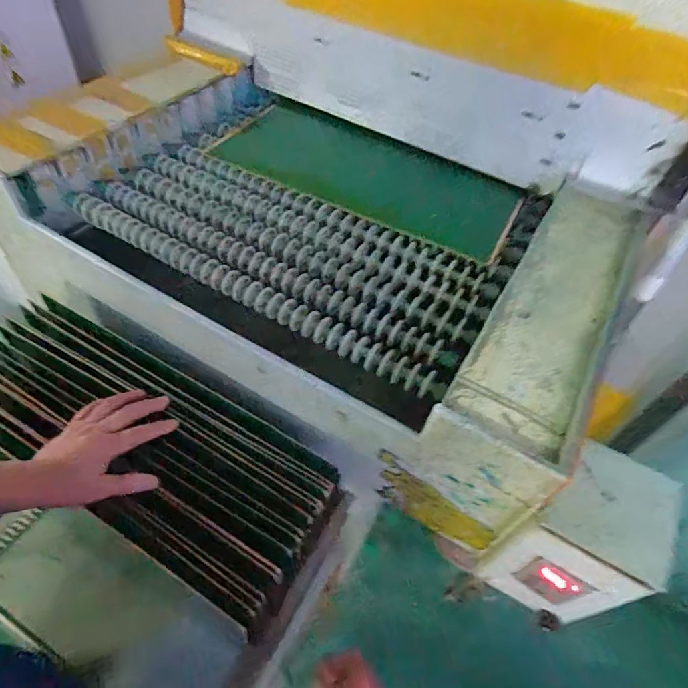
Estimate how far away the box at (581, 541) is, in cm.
56.2
